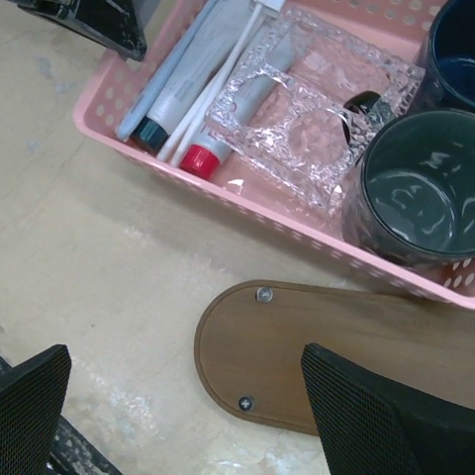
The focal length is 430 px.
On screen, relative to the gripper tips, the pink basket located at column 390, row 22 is higher.
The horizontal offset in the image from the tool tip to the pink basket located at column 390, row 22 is 165mm right.
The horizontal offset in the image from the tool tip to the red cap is 12mm right.
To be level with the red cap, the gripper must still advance 209mm.
